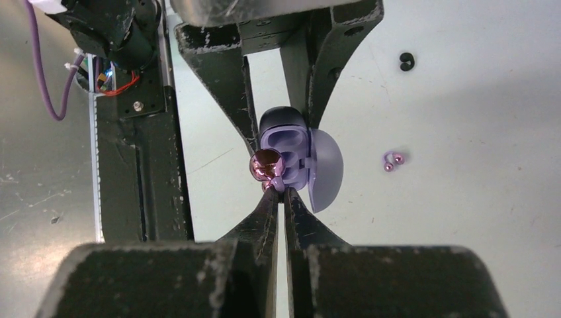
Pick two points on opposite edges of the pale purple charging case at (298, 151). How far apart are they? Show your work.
Physical size ≈ 6.0 cm
Edge pixels: (261, 117), (339, 189)
Apparent size = √((339 − 261)² + (189 − 117)²) = 106 px
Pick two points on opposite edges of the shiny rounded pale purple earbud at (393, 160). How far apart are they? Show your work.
Physical size ≈ 2.7 cm
Edge pixels: (383, 162), (404, 159)
Apparent size = √((404 − 383)² + (162 − 159)²) = 21 px
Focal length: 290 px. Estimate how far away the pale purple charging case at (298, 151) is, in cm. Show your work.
Depth = focal length × physical size ÷ apparent size = 290 × 6.0 ÷ 106 = 16.4 cm
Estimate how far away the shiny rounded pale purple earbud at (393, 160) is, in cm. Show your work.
Depth = focal length × physical size ÷ apparent size = 290 × 2.7 ÷ 21 = 37.3 cm
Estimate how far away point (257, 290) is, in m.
0.048
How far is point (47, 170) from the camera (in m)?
0.417
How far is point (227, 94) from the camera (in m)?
0.132
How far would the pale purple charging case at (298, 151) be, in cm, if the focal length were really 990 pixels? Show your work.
Depth = focal length × physical size ÷ apparent size = 990 × 6.0 ÷ 106 = 56.0 cm
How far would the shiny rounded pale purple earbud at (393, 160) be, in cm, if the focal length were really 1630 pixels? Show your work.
Depth = focal length × physical size ÷ apparent size = 1630 × 2.7 ÷ 21 = 209.6 cm
